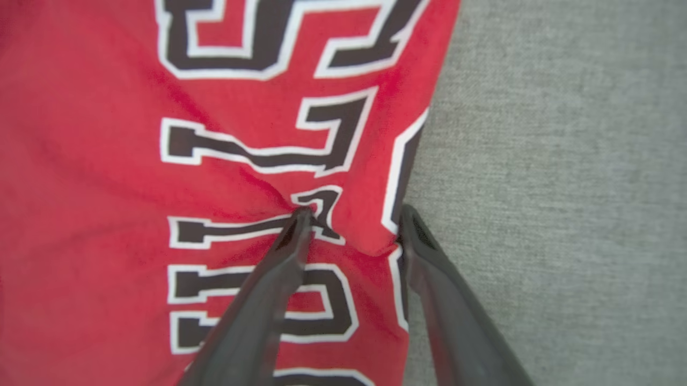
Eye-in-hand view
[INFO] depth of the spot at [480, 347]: 5.8 cm.
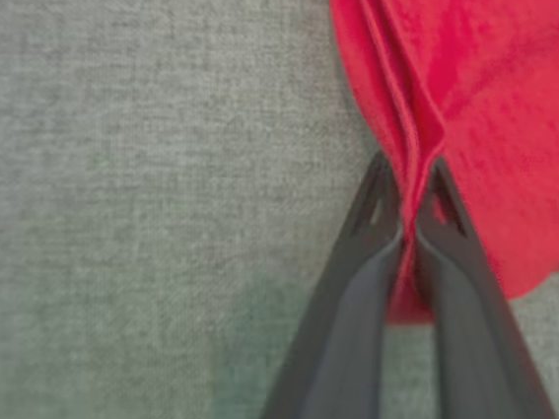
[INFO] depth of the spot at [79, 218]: 9.8 cm.
